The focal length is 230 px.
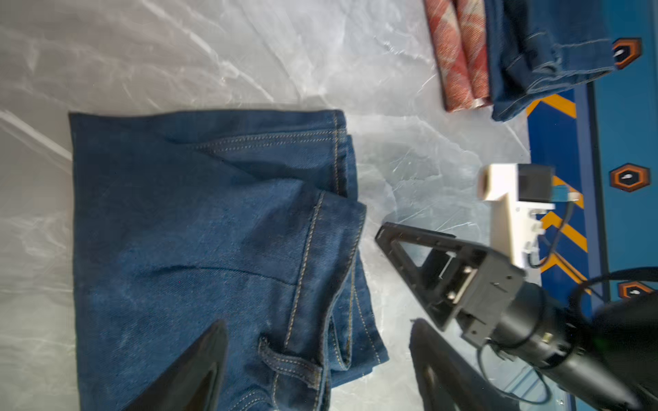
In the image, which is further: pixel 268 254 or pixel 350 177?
pixel 350 177

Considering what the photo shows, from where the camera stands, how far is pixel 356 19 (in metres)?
0.27

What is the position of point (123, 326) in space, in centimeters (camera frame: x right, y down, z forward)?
(-12.2, 7.2, 14.2)

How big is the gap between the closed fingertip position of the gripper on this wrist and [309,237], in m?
0.10

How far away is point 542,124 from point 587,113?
0.210 feet

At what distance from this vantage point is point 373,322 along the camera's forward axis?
253mm

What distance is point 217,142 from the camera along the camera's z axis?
0.633 ft

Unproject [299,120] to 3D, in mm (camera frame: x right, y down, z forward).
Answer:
(-20, -72, 220)

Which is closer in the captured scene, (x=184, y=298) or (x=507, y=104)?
(x=184, y=298)

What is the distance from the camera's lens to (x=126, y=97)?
17.7cm

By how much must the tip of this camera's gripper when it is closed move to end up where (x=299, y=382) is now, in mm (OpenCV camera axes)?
(-15, 74, 75)

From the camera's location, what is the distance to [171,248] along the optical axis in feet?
0.50

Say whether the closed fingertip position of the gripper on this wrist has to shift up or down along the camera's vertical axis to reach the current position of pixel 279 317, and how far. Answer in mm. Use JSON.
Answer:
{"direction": "down", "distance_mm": 41}

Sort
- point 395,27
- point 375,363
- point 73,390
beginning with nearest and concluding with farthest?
1. point 73,390
2. point 375,363
3. point 395,27

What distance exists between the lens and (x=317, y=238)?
0.621ft

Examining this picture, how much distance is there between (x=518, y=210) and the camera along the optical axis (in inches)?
7.69

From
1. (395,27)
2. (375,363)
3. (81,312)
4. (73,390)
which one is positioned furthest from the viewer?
(395,27)

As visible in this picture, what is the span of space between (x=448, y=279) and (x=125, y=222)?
220 mm

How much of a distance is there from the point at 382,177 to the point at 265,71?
172 millimetres

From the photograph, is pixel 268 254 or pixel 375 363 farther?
pixel 375 363

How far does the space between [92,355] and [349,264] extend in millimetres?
173

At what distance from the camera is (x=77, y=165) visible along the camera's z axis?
0.15 metres

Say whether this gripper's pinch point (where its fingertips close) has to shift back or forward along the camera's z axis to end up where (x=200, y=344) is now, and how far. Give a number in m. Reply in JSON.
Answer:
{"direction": "back", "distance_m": 0.018}

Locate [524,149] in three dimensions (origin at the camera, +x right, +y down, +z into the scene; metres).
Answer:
(0.397, -0.094, 0.446)

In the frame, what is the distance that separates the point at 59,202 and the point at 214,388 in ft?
0.57

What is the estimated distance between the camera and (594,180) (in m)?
0.44

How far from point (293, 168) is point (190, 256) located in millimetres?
111
